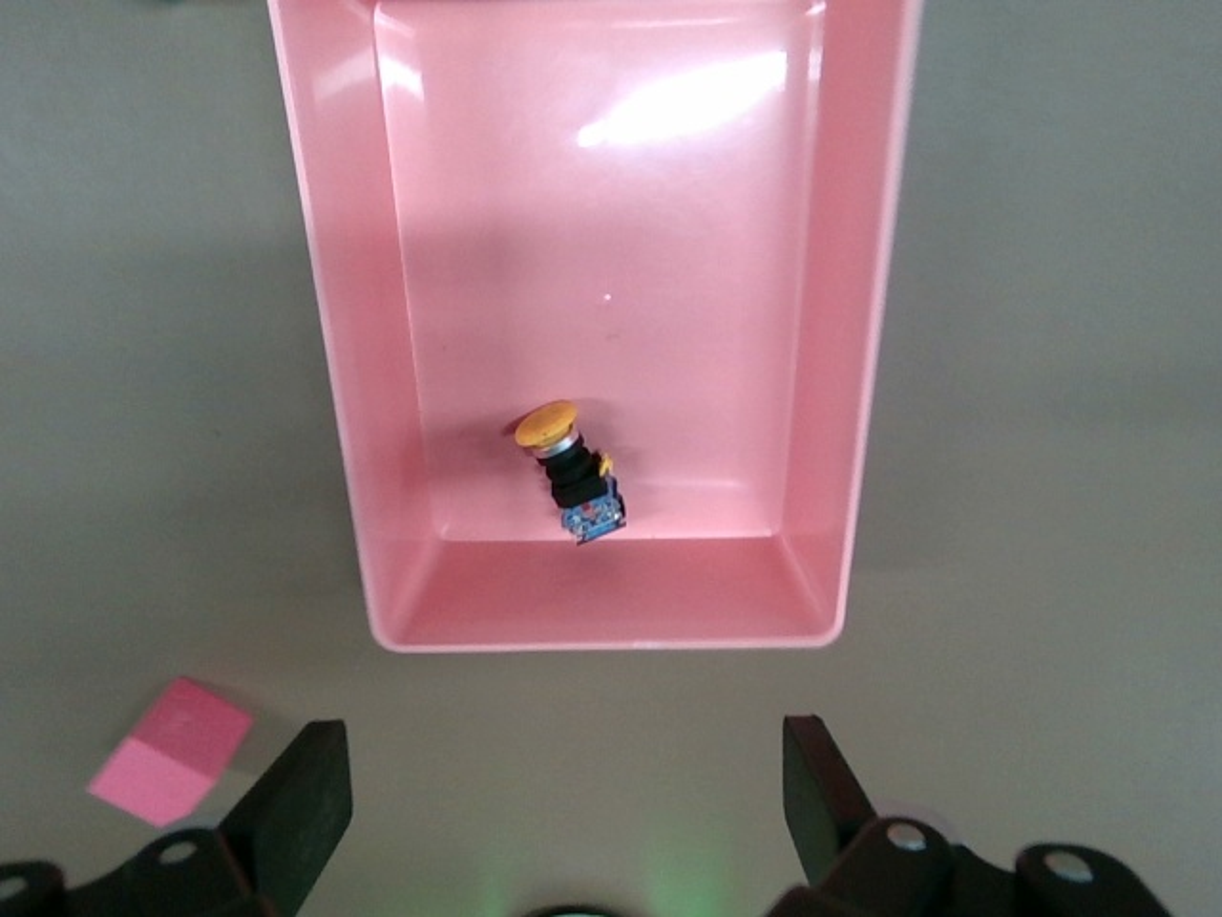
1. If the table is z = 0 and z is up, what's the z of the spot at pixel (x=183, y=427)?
0.0 inches
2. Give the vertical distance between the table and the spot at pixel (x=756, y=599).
2.5 inches
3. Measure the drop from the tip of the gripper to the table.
11.3 inches
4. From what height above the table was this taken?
16.3 inches
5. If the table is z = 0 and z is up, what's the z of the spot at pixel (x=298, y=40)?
3.2 inches
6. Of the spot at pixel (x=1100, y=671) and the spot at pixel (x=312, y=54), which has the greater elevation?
the spot at pixel (x=312, y=54)
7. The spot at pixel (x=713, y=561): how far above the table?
1.0 inches
